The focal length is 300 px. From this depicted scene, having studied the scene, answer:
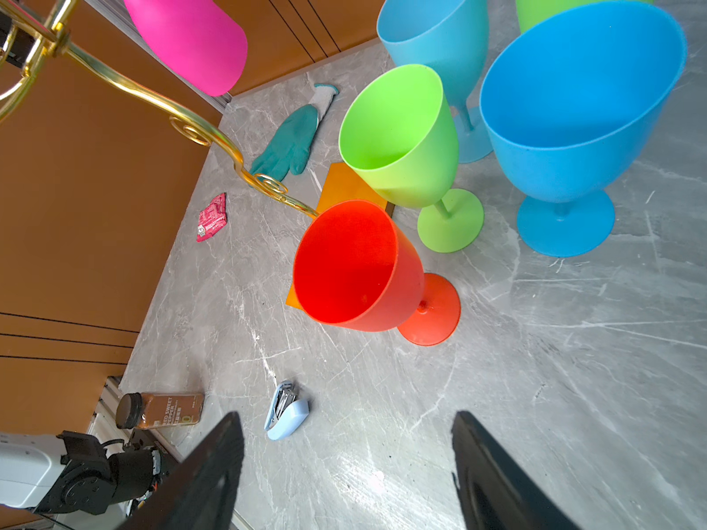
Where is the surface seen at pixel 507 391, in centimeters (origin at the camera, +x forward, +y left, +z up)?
(26.9, -13.5, -10.4)

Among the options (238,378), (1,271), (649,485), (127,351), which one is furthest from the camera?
(127,351)

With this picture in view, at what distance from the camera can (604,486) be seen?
0.728ft

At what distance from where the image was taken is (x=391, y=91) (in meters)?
0.237

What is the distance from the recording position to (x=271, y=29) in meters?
0.599

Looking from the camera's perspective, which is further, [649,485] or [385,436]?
[385,436]

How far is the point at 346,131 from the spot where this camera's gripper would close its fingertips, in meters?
0.207

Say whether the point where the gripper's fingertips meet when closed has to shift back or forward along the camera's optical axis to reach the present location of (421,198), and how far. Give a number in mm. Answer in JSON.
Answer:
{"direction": "forward", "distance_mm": 143}

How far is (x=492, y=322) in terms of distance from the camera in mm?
291

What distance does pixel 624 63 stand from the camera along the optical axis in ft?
0.556

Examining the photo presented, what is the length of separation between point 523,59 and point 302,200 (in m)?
0.371

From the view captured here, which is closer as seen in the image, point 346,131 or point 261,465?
point 346,131

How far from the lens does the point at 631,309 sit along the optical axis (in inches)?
9.46

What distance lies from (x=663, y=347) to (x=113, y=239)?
89.9 centimetres

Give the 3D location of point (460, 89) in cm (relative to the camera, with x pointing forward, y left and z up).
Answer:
(26.9, -9.7, 15.0)

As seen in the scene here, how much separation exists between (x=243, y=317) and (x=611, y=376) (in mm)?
459

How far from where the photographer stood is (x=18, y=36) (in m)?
0.161

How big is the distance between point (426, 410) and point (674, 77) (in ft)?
0.914

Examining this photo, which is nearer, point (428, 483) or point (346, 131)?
point (346, 131)

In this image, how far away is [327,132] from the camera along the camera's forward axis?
1.689 ft

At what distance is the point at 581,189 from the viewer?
0.585ft

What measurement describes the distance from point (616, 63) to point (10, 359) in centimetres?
94.4

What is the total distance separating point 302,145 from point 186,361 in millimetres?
421

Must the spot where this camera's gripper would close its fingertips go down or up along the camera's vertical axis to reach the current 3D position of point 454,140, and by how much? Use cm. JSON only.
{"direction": "up", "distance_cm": 13.4}

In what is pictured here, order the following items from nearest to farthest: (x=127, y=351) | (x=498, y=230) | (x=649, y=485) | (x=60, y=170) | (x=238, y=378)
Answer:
(x=649, y=485), (x=498, y=230), (x=238, y=378), (x=60, y=170), (x=127, y=351)

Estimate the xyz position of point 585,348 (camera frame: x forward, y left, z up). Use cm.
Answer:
(24.9, -18.9, -6.4)

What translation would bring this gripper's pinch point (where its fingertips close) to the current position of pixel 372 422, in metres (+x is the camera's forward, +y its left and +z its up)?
(0.229, -0.023, -0.110)
